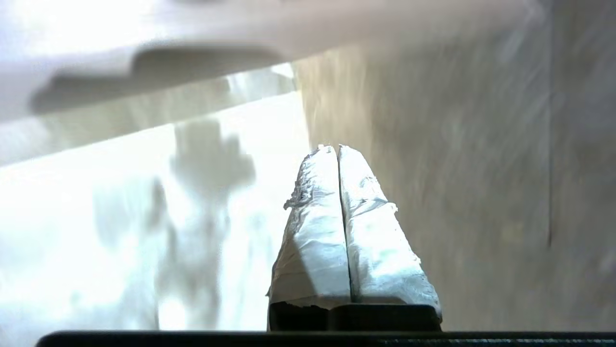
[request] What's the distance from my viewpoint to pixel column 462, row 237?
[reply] 325 millimetres
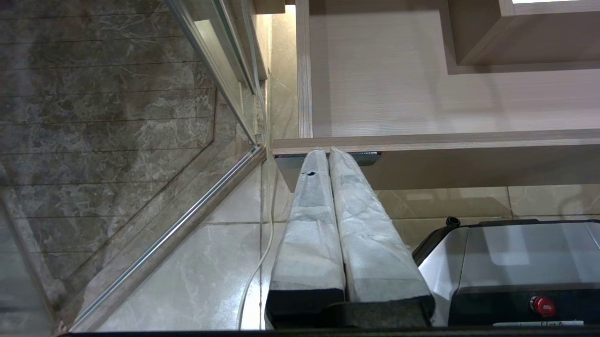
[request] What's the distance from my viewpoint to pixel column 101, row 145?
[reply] 736 millimetres
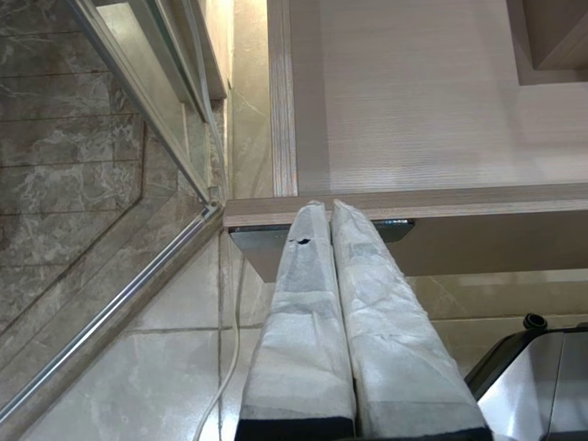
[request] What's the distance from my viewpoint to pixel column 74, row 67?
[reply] 766 millimetres
